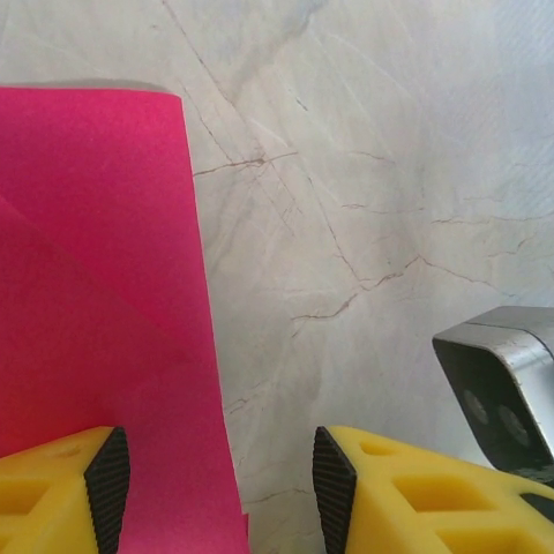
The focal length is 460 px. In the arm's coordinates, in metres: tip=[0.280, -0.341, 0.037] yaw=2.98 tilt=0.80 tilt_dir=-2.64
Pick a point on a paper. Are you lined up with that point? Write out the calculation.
Paper: pixel (29, 276)
Where the gripper would land if lowered vertically: (183, 433)
Gap right in the picture ≈ -0.033 m
Gap up in the picture ≈ 0.036 m
Picture right, in the arm's axes = (cos(yaw), sin(yaw)) = (cos(2.98), sin(2.98)) = (-0.987, 0.161)
Picture up, in the arm's axes = (-sin(yaw), cos(yaw)) = (-0.161, -0.987)
Move = gap right × picture right + gap up × picture up = -0.033 × (-0.987, 0.161) + 0.036 × (-0.161, -0.987) = (0.027, -0.041) m
Goal = tip + move = (0.280, -0.341) + (0.027, -0.041) = (0.307, -0.382) m
Distance to move = √(0.027² + (-0.041)²) = 0.049 m
Lined up (within 0.02 m)? 0.049 ≥ 0.02, so no
